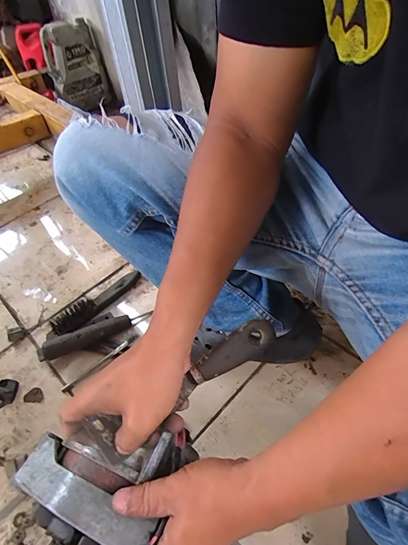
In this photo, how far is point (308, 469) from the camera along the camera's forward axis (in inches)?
8.20

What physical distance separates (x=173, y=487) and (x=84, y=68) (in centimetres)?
149.7

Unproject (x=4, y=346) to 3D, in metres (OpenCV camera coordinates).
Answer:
(-0.414, 0.152, 0.657)

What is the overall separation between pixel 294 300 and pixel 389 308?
0.265 m

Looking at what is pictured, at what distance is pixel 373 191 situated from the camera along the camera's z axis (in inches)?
9.96

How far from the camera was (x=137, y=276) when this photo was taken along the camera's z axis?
29.29 inches

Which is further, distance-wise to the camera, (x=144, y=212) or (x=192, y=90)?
(x=192, y=90)

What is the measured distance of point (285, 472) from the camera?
0.219 metres

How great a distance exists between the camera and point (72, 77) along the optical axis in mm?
1287

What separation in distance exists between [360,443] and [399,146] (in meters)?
0.194

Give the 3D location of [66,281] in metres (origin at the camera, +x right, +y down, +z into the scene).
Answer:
(-0.331, 0.021, 0.766)

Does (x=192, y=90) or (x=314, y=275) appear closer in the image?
(x=314, y=275)

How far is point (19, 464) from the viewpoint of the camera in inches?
19.31

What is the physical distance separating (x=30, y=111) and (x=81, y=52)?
0.405m

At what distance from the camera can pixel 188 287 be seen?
11.06 inches

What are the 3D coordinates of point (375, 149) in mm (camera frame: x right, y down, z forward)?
(123, -89, 229)

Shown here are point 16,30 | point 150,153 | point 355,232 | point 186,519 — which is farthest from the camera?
point 16,30

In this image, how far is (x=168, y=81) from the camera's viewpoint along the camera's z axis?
2.453 feet

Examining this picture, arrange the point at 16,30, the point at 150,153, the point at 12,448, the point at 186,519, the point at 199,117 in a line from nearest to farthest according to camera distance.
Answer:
1. the point at 186,519
2. the point at 150,153
3. the point at 12,448
4. the point at 199,117
5. the point at 16,30

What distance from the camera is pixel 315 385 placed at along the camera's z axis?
0.559 metres

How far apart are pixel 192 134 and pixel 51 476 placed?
387 mm

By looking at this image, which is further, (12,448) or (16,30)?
(16,30)

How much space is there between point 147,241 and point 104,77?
1274 millimetres
